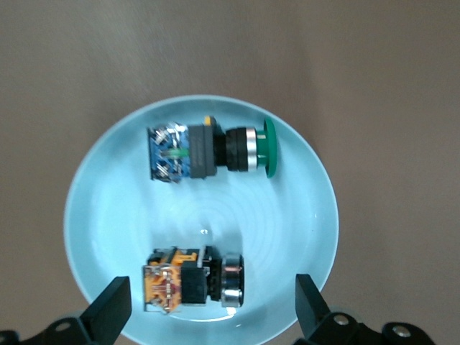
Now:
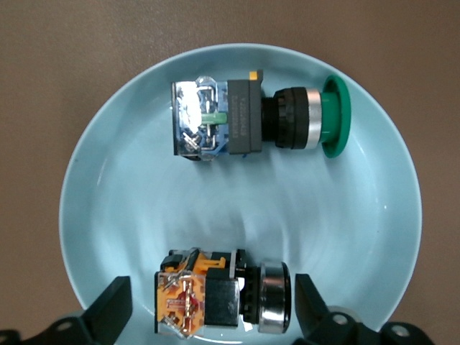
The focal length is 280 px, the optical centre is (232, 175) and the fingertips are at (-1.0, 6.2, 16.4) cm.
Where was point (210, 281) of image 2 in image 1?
[184, 270]
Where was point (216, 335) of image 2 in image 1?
[193, 312]
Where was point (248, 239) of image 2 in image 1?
[214, 238]
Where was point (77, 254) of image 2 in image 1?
[80, 255]
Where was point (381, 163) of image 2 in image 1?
[311, 180]
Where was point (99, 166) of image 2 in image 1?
[96, 188]
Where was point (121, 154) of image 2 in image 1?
[113, 177]
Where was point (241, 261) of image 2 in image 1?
[206, 254]
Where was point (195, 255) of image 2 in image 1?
[173, 252]
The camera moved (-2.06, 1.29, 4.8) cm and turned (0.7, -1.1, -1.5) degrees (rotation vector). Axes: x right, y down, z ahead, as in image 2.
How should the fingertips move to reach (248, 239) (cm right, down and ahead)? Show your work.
Match in image 1: (214, 238)
Lens distortion: small
Corrected for the turn = (214, 238) rotated by (-0.7, 1.1, 1.5) degrees = (218, 241)
Parallax in x = 218 - 248 = -30 px
Pixels from centre = 218 - 232 = -14 px
Depth = (focal length * move right - pixels from centre * move ahead) / parallax = (280 * (-2.06) - (-14) * 4.8) / (-30) = (-576.8 - (-67.2)) / (-30) = -509.6 / (-30) = 17.0 cm
Right of the camera = (x - centre x) * depth / focal length = (248 - 232) * 17.0 / 280 = 1.0 cm
Down from the camera = (y - centre y) * depth / focal length = (239 - 175) * 17.0 / 280 = 3.9 cm
From the fingertips = (right, down, depth) - fingertips = (1.0, 3.9, 17.0) - (-1.0, 6.2, 16.4) = (2.0, -2.3, 0.6) cm
Between the fingers? no
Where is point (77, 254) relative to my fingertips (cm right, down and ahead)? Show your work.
Match in image 1: (80, 255)
Lens distortion: small
Corrected for the turn = (80, 255) rotated by (-0.7, 1.1, 1.5) degrees = (84, 254)
Parallax in x = 84 - 77 = 7 px, too small to triangulate
Depth by eye ≈ 14.8 cm
Right of the camera = (x - centre x) * depth / focal length = (77 - 232) * 14.8 / 280 = -8.2 cm
Down from the camera = (y - centre y) * depth / focal length = (254 - 175) * 14.8 / 280 = 4.2 cm
From the fingertips = (right, down, depth) - fingertips = (-8.2, 4.2, 14.8) - (-1.0, 6.2, 16.4) = (-7.2, -2.0, -1.6) cm
Between the fingers? no
